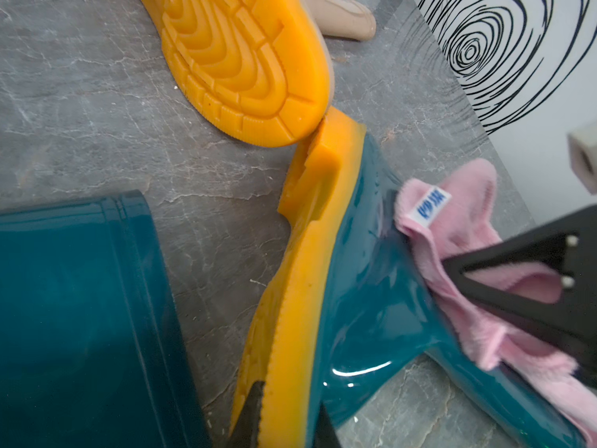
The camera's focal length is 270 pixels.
The approach depth from the fingertips to the orange sole at <245, 53> is about 11 centimetres.
The approach depth from the fingertips to the pink cloth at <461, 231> is about 9 centimetres.
The arm's lateral step to align the jaws with the orange sole at <245, 53> is 2 centimetres to the left.
The side-to-side move that centers the gripper on the pink cloth is 12 centimetres to the right.
